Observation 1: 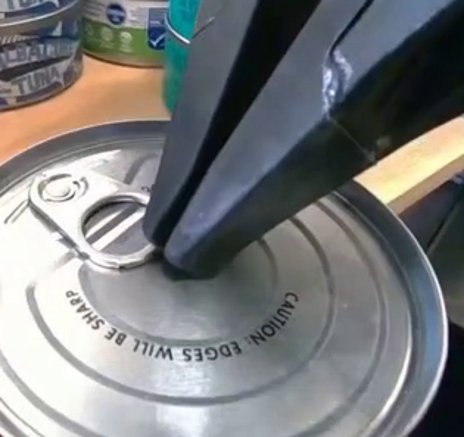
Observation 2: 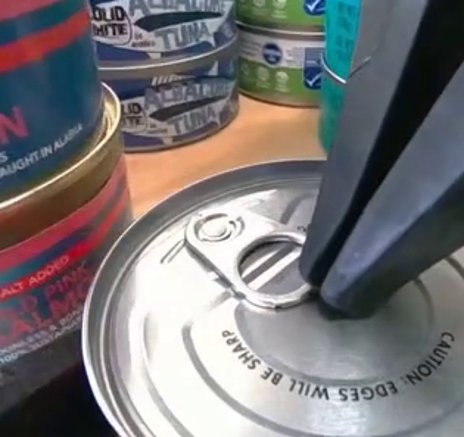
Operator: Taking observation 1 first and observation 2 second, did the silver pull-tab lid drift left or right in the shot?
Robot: right
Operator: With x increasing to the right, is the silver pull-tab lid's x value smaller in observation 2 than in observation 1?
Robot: no
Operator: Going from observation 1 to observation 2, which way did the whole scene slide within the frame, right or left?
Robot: right
